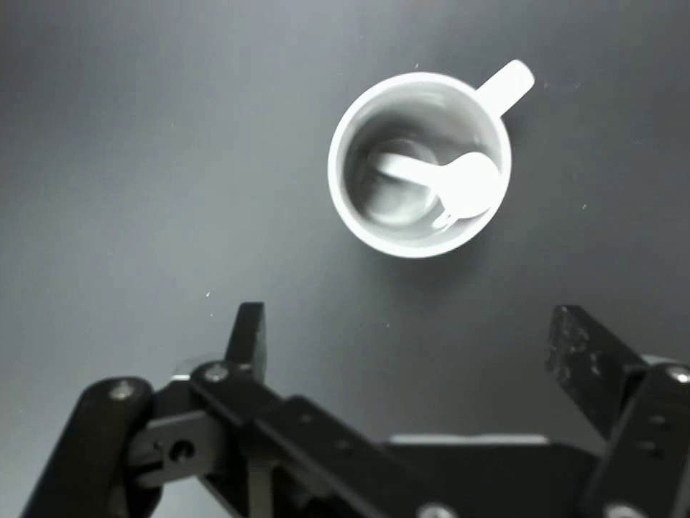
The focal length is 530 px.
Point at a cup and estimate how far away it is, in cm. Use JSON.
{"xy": [412, 250], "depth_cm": 25.4}
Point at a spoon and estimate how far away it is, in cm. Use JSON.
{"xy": [469, 186], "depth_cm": 25.7}
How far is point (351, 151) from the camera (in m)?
0.303
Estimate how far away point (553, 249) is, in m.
0.374
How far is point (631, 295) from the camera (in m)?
0.373
